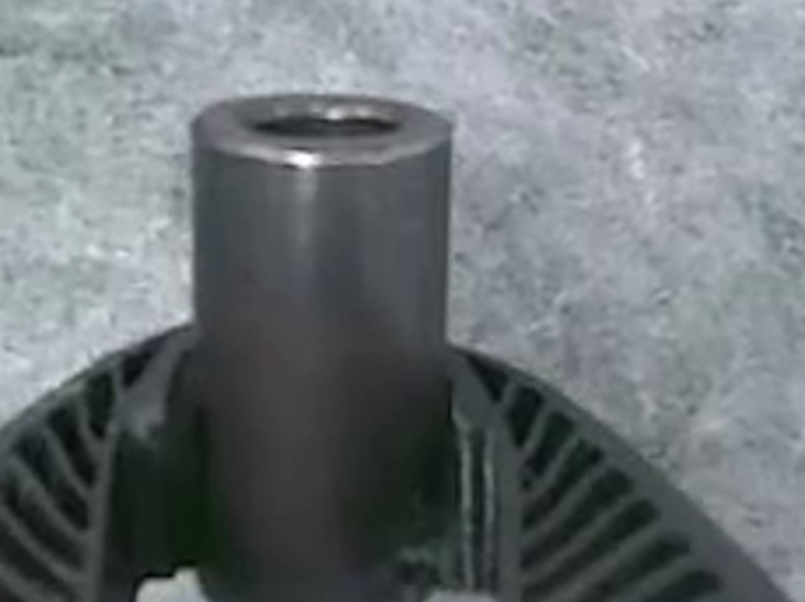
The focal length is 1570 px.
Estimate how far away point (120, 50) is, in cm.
19.3
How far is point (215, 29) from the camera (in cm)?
19.6
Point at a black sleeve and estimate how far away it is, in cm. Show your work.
Pixel: (323, 299)
Edges: (199, 363), (451, 360)
Span in the image = sqrt((451 - 199)**2 + (363 - 360)**2) = 252 px
Actual span ~ 1.9 cm
Distance = focal length * actual span / span in the image = 1570 * 1.9 / 252 = 11.8 cm
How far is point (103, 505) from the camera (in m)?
0.105
